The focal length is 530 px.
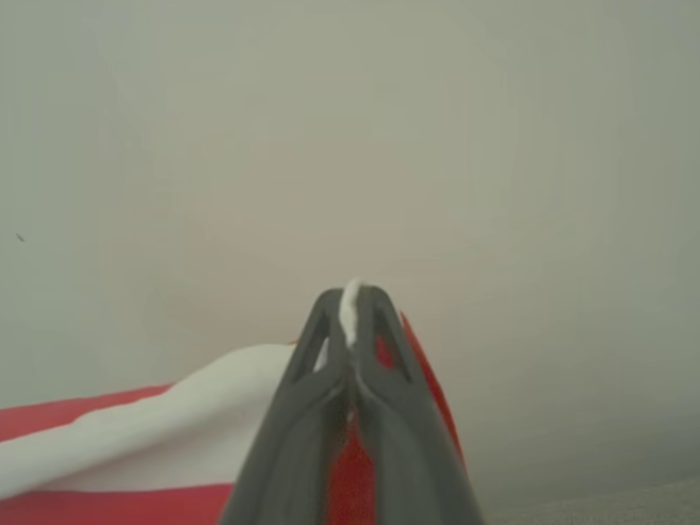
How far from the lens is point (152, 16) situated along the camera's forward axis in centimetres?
37.1

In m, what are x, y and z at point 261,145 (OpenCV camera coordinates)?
(-0.062, -0.084, 0.381)

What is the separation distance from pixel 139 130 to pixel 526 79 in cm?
28.0

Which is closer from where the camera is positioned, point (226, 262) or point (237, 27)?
point (237, 27)

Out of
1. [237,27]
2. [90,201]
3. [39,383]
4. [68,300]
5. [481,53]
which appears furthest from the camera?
[39,383]

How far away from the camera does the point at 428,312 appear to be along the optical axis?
1.282 ft

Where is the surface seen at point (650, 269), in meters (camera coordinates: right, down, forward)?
(0.202, 0.005, 0.338)

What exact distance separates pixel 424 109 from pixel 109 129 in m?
0.24

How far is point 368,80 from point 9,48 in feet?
0.93

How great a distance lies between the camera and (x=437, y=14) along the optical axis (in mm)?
322

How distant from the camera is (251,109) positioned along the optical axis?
373 mm

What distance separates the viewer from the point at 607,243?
33.9 centimetres

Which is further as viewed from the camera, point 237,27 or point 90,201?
point 90,201

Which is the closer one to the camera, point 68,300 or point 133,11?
point 133,11

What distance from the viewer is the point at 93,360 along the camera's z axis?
0.50m

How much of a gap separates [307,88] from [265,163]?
61mm

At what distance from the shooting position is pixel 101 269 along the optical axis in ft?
1.50

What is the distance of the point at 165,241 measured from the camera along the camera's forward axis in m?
0.43

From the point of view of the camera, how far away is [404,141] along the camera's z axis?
1.156 ft

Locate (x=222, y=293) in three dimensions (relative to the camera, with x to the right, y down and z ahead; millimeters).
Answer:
(-104, 26, 433)

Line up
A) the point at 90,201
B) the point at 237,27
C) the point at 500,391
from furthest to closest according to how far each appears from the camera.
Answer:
the point at 90,201 → the point at 500,391 → the point at 237,27

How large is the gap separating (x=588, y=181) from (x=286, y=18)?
0.729 ft

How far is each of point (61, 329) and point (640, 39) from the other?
52.1 centimetres
